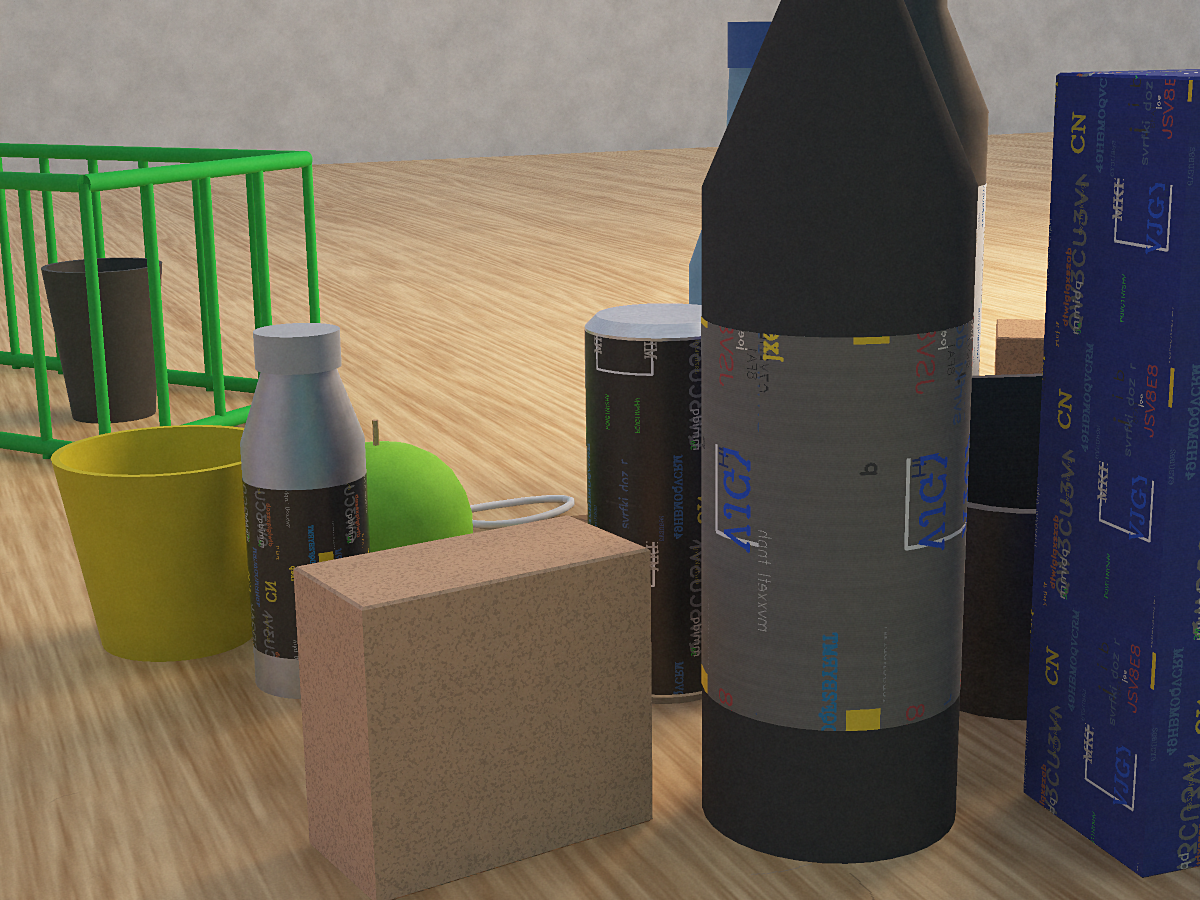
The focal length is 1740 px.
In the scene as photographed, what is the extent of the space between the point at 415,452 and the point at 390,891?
25.2cm

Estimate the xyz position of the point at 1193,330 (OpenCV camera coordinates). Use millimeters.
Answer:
(151, -30, 444)

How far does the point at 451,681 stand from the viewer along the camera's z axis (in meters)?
0.469

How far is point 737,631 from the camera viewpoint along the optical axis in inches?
19.21

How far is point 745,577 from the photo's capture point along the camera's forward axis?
482 mm

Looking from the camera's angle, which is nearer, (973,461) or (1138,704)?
(1138,704)

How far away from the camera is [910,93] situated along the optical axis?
45.5cm

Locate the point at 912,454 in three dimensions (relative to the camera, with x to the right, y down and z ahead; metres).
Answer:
(0.084, 0.001, 0.465)

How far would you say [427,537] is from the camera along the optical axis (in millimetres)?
674

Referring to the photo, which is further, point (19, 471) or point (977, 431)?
point (19, 471)

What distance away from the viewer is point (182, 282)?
5.444 feet

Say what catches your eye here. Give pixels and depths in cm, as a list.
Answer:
- box [474,701]: 47.4 cm

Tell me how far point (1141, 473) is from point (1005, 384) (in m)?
0.335

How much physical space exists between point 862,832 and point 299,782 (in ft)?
0.587

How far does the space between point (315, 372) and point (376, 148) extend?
262.9cm

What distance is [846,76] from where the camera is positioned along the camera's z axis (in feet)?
1.481

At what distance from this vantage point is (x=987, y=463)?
800 mm

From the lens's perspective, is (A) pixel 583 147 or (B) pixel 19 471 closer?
(B) pixel 19 471
